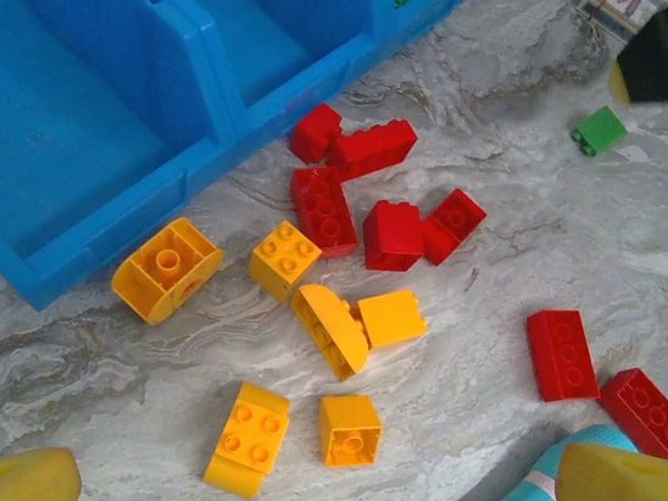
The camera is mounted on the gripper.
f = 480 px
In this photo, is the gripper on the right or the left side of the blue bin at [73, 121]?
Answer: right
Would moving the gripper left take it toward the square yellow brick at [287, 255]? (yes/no)
Answer: Yes.
Avoiding the blue bin at [73, 121]: gripper up or down in frame?
Answer: down
